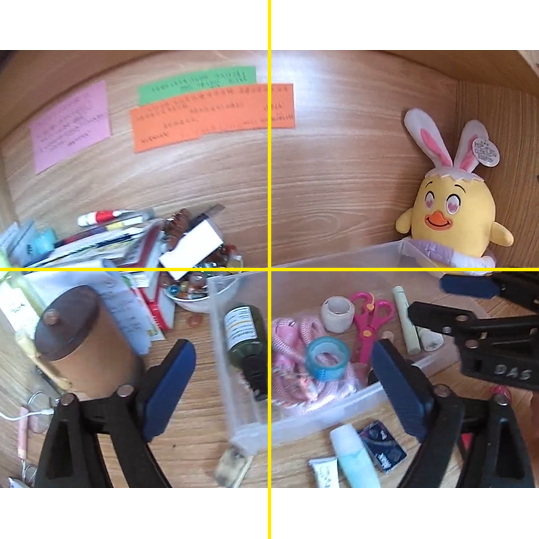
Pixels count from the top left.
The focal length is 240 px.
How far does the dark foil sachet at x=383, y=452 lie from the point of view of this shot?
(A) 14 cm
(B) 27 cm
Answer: A
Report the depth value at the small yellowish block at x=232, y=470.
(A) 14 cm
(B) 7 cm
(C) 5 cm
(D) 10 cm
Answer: A
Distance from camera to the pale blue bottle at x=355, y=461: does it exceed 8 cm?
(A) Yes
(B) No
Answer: A
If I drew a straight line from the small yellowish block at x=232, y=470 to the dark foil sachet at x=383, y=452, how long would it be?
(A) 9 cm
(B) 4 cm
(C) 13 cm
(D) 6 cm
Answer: C
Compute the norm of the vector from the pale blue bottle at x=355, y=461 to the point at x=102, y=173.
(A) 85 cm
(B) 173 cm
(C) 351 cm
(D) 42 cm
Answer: D
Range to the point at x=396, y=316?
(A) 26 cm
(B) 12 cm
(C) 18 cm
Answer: A
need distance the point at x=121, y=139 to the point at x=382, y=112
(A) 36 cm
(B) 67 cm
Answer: A
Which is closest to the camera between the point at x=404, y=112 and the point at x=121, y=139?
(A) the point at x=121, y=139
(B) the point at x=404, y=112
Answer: A
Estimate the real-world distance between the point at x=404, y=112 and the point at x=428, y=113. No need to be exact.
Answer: 6 cm.
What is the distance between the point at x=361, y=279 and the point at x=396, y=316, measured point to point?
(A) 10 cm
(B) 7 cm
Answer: B
